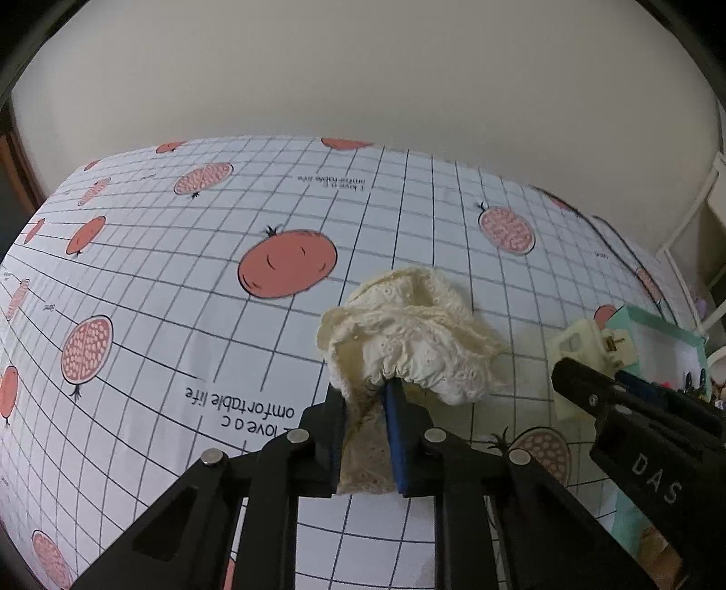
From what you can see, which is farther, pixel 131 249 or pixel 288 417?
pixel 131 249

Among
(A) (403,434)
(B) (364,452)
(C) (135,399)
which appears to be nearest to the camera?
(A) (403,434)

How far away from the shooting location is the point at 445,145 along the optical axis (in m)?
0.32

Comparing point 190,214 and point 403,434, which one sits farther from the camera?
point 190,214

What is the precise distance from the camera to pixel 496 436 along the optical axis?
136mm

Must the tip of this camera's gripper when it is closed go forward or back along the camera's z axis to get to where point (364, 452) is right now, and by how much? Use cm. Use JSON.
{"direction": "back", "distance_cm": 3.1}

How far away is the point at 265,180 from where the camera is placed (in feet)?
0.80

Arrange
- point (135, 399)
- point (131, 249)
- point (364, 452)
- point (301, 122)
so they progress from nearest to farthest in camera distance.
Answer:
point (364, 452), point (135, 399), point (131, 249), point (301, 122)

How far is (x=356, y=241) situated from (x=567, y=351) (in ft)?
0.53

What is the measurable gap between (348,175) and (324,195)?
0.144 feet

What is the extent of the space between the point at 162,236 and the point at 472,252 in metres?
0.27

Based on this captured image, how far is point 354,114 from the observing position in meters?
0.30

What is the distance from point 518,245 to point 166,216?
33.8 centimetres

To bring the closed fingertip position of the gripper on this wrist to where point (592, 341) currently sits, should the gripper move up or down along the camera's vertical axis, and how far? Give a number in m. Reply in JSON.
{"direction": "up", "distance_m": 0.020}

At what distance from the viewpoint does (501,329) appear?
0.17 m

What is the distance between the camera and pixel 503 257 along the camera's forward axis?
212 millimetres

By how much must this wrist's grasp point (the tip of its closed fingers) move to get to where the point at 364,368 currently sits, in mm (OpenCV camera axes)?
(1, -14, -28)

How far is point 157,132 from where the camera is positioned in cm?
30.8

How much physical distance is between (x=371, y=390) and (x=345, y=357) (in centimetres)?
1.6

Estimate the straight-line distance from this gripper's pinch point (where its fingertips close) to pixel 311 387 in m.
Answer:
0.03

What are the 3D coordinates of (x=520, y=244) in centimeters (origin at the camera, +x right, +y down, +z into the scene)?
(14.6, -6.4, 22.5)

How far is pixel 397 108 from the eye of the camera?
29.4cm

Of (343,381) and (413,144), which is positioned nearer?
(343,381)

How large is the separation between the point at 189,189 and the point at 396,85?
0.934ft

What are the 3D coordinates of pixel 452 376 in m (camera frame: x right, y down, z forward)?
(0.034, 0.025, 0.102)

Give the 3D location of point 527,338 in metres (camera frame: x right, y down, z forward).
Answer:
(0.116, 0.018, 0.172)

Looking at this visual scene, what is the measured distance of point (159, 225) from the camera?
20.6cm
